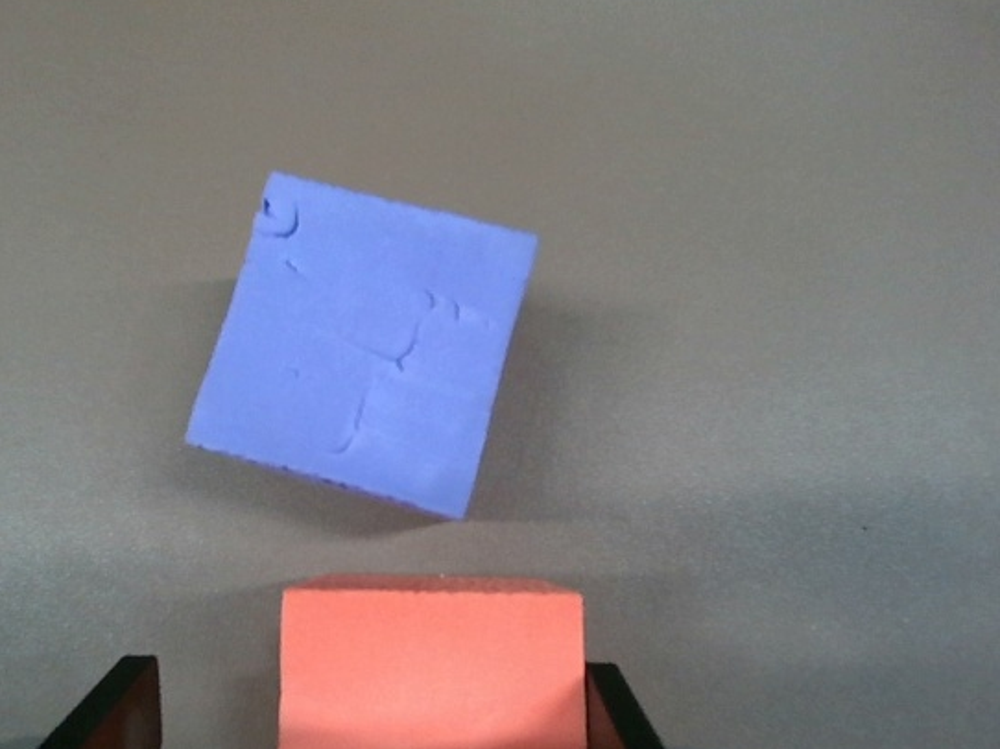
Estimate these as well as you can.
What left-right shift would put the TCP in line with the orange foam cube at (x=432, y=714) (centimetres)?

The TCP must translate sideways to align with the orange foam cube at (x=432, y=714), by 1.4 cm right.

